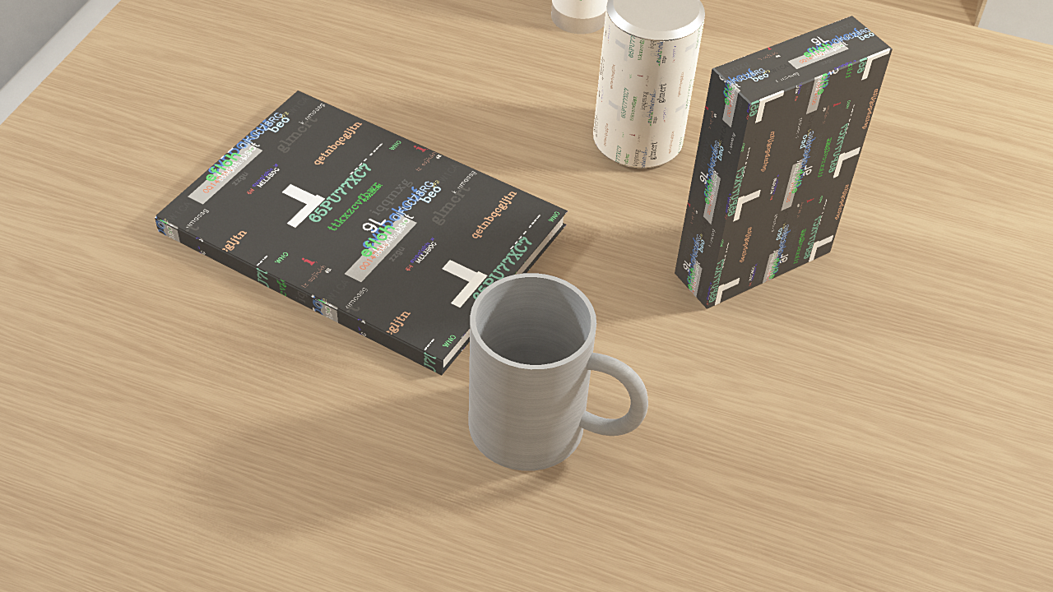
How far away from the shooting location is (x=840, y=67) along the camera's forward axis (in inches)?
30.44

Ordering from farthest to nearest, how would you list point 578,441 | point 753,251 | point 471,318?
point 753,251 > point 578,441 > point 471,318

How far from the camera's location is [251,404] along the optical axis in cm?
81.3

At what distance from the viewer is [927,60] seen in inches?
41.89

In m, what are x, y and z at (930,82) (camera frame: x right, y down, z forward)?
(0.315, -0.166, 1.046)

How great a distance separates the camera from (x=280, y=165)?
0.933 metres

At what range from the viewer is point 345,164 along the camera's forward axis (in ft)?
3.072

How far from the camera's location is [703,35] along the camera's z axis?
1.073 m

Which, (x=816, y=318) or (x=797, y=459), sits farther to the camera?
(x=816, y=318)

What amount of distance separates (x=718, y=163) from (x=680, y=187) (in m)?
0.156

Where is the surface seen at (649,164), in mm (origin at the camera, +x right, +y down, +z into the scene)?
(88, -94, 959)

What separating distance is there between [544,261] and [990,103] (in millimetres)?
389

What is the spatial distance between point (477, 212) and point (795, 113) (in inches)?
9.27

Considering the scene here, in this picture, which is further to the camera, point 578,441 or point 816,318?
point 816,318

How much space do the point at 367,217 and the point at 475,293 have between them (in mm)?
99

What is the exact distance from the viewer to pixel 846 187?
34.22 inches

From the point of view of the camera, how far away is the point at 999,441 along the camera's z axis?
81.8 cm
